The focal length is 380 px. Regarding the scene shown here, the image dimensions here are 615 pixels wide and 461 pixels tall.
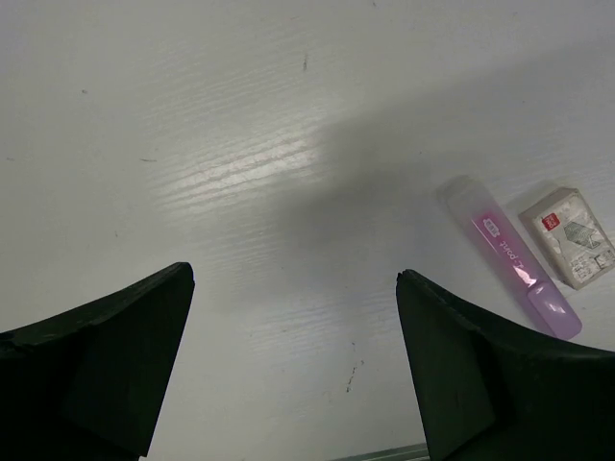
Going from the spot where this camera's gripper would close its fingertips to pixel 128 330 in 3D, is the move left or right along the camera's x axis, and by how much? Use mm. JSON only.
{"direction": "left", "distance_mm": 41}

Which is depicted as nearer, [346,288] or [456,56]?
[456,56]

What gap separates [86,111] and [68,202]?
0.06 m

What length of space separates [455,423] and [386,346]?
0.17 metres

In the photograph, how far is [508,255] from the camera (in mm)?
227

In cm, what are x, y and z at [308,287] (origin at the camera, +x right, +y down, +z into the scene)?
(0.1, 3.6, 25.2)

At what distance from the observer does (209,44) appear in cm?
22.4

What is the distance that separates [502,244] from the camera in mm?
227

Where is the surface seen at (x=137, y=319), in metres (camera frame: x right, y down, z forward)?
(-0.047, 0.024, 0.105)

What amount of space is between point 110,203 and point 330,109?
15.7cm

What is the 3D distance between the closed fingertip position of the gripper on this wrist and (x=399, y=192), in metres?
0.11

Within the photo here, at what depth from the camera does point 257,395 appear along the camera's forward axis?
272mm

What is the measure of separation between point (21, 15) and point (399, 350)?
0.32 metres

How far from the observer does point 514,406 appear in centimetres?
6.5

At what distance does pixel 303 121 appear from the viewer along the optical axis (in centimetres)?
23.0

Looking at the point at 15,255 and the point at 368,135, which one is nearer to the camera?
the point at 368,135

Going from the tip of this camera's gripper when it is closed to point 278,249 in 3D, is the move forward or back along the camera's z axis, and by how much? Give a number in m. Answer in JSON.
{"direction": "forward", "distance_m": 0.098}

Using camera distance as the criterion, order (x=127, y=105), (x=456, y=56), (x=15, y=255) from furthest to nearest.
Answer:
1. (x=15, y=255)
2. (x=127, y=105)
3. (x=456, y=56)

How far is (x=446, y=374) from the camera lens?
0.317 ft

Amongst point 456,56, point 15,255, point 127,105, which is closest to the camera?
point 456,56

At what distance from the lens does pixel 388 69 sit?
0.721 ft

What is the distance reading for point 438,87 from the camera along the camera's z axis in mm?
220

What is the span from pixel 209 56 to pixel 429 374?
0.692 ft

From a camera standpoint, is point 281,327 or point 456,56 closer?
point 456,56

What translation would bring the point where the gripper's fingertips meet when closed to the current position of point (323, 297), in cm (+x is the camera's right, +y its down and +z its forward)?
(1.7, 2.6, 10.3)

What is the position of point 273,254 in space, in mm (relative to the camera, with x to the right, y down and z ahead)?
(-22, 13, 249)

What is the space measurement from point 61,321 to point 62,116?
206 millimetres
